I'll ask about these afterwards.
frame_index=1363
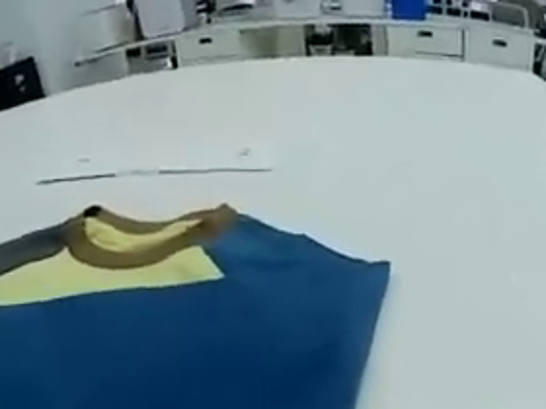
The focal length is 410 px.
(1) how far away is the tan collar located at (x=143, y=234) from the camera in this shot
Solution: 29.2 centimetres
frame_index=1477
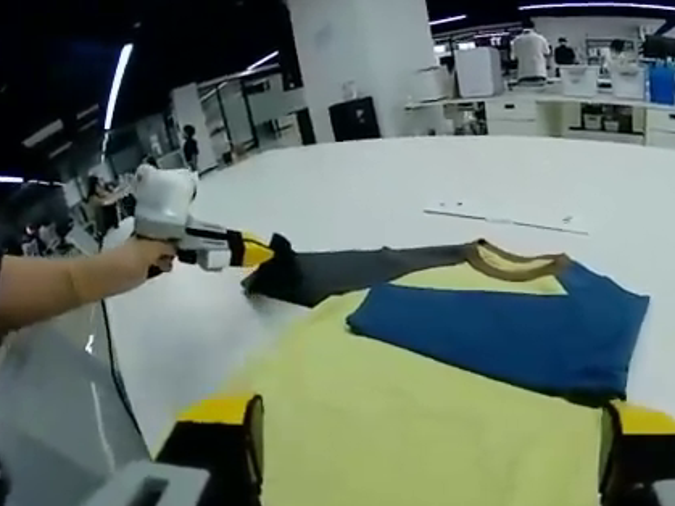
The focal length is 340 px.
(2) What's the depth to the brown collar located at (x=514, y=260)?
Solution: 38.2 centimetres
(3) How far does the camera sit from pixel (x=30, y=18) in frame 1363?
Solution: 227.4 centimetres
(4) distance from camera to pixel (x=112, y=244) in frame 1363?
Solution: 28.2 centimetres
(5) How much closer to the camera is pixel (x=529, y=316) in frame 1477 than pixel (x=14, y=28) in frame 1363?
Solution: 202.6 centimetres
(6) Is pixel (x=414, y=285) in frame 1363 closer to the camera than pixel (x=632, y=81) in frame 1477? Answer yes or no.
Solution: yes
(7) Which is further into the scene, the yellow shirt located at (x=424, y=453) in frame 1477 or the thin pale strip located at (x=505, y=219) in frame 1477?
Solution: the thin pale strip
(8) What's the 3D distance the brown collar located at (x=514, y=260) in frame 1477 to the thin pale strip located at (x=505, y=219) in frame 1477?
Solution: 12.6 centimetres
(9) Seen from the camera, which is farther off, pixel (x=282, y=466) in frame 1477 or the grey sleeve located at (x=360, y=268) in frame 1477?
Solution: the grey sleeve located at (x=360, y=268) in frame 1477
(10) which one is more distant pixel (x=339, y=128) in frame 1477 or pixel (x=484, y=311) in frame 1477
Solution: pixel (x=339, y=128) in frame 1477
